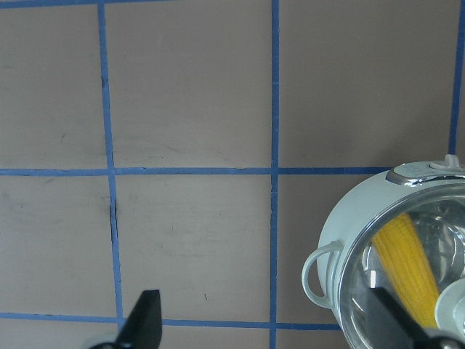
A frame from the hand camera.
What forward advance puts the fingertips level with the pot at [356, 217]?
210 millimeters along the approach axis.
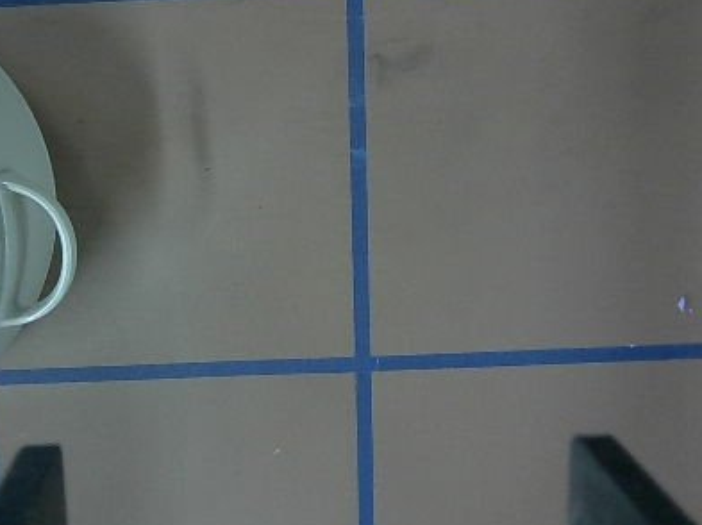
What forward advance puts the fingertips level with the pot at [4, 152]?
254 millimeters along the approach axis.
